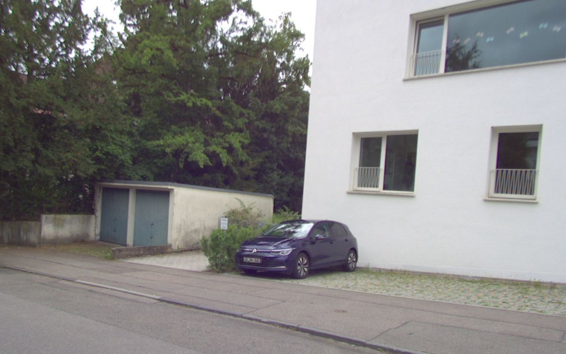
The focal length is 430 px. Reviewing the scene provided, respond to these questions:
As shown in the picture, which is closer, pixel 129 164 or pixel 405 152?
pixel 129 164

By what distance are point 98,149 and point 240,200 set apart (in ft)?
20.3

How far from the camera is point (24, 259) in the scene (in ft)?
43.0

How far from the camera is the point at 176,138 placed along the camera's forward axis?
1882 centimetres

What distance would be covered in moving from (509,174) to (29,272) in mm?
12831

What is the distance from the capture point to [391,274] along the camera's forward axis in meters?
12.3

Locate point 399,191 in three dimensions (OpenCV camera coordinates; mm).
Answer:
(3512, 438, 13795)

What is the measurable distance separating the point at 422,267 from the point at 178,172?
578 inches

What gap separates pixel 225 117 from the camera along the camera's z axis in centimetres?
2281

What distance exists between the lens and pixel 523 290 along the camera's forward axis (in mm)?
9707

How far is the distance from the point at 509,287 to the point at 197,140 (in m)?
13.9

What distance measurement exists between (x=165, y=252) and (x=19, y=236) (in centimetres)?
733

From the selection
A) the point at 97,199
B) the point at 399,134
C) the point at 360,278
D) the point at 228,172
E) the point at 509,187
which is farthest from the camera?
the point at 228,172

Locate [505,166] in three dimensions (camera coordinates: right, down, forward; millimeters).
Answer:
(5840, -244, 12328)

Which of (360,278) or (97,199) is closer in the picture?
(360,278)

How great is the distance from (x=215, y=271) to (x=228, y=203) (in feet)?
23.1

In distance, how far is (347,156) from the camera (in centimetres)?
1444

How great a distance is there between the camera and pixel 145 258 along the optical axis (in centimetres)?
1394

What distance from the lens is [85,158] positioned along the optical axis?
15555 millimetres

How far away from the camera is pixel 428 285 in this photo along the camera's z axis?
976cm

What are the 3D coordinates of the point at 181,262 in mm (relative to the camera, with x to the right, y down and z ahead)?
(-3215, 2623, 13302)

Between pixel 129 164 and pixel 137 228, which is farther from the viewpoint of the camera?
pixel 129 164

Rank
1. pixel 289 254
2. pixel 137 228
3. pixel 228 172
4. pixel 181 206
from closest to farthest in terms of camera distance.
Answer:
pixel 289 254, pixel 181 206, pixel 137 228, pixel 228 172
